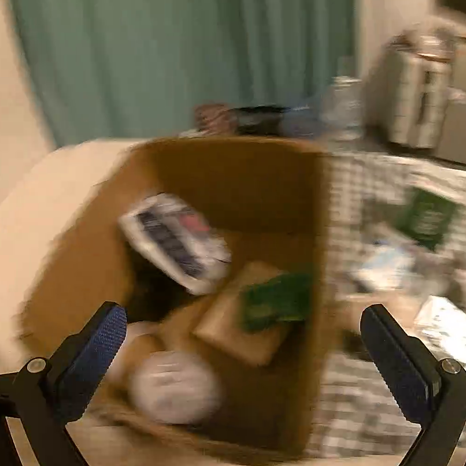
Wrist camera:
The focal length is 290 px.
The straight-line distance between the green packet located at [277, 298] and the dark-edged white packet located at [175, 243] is 12.8 centimeters.
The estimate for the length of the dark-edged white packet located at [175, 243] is 13.8 centimeters.
